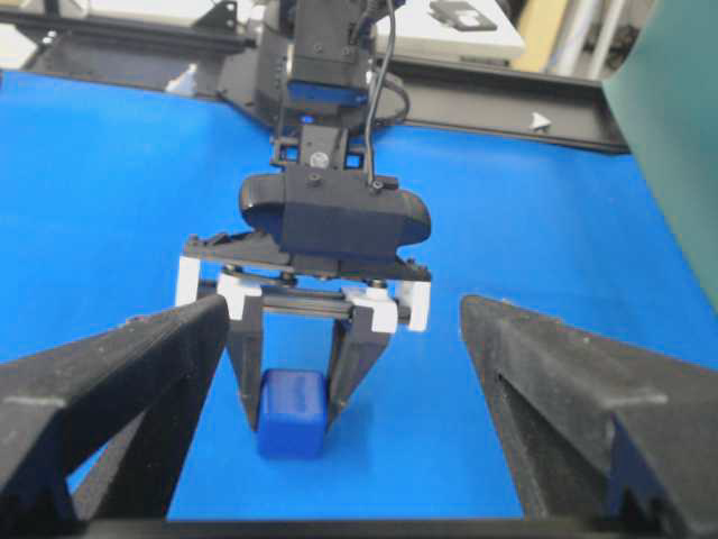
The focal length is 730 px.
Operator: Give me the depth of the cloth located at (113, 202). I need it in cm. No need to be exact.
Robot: 61 cm
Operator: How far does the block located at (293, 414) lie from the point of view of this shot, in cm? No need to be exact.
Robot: 42 cm
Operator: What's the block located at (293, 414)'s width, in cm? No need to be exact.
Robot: 4 cm
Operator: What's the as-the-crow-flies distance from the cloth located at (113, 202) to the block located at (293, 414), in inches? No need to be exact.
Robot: 11 in
